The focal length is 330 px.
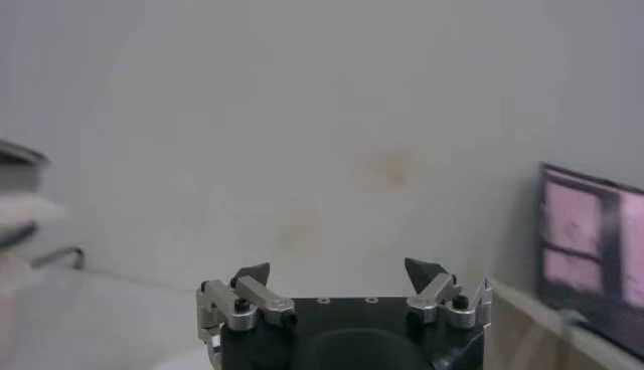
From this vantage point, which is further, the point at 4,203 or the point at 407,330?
the point at 4,203

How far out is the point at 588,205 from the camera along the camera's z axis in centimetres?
64.9

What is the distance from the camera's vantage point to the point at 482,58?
653 millimetres

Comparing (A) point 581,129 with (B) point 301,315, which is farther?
(A) point 581,129

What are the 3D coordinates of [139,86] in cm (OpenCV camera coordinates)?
(-33.3, -18.7, 59.1)

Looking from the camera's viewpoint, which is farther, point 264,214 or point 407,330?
point 264,214

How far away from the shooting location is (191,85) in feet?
1.937

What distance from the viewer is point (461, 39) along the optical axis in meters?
0.644

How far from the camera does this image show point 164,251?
23.54 inches

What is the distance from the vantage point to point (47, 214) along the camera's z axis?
0.286 metres

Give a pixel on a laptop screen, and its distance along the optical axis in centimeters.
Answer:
(594, 251), 62.5 centimeters

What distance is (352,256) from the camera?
649 millimetres

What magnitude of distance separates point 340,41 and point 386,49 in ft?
0.293

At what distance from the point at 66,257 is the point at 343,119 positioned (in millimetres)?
555

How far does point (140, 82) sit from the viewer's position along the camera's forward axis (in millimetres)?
589

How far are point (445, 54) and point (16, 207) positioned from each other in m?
0.673

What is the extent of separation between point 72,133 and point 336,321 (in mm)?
645

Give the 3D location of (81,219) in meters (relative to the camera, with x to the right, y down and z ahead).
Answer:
(-0.428, 0.050, 0.576)
